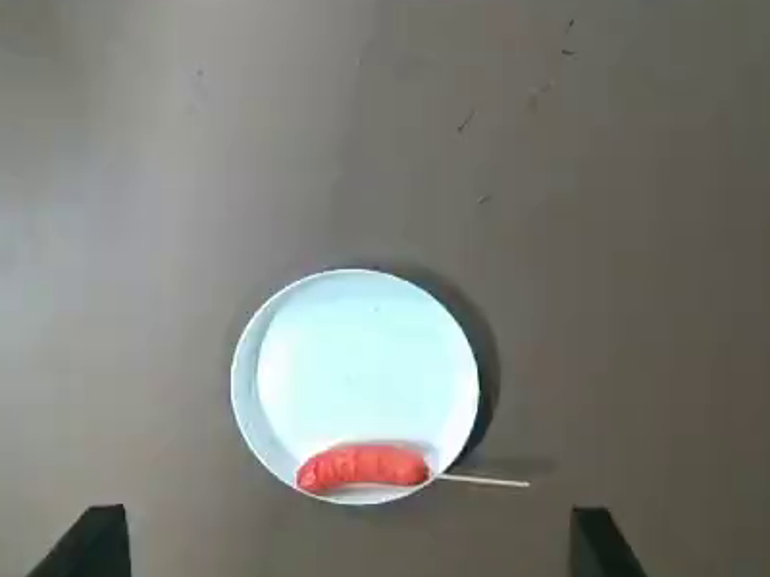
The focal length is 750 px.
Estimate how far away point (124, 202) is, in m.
0.55
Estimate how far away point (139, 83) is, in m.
0.54
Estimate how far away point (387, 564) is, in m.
0.59
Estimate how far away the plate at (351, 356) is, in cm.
55.9
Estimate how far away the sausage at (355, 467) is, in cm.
56.1
